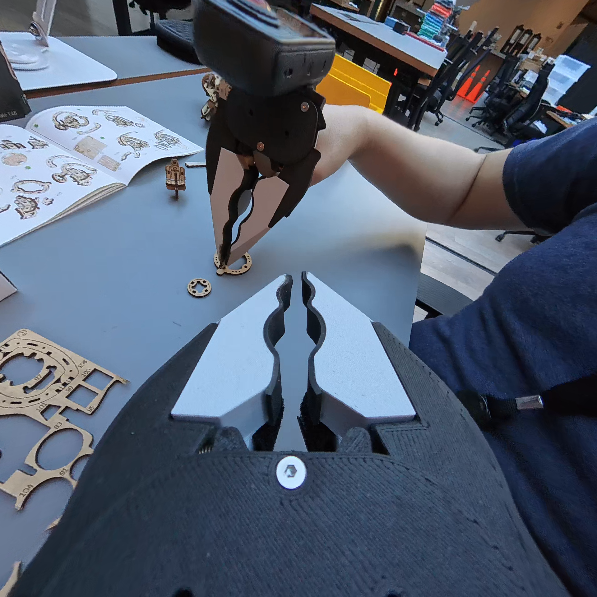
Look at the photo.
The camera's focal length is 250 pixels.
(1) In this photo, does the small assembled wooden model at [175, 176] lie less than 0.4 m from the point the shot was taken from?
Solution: yep
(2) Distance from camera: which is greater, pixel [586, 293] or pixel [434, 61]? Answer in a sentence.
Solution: That would be pixel [434, 61].
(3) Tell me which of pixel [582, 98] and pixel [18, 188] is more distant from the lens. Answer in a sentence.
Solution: Pixel [582, 98] sits farther back.
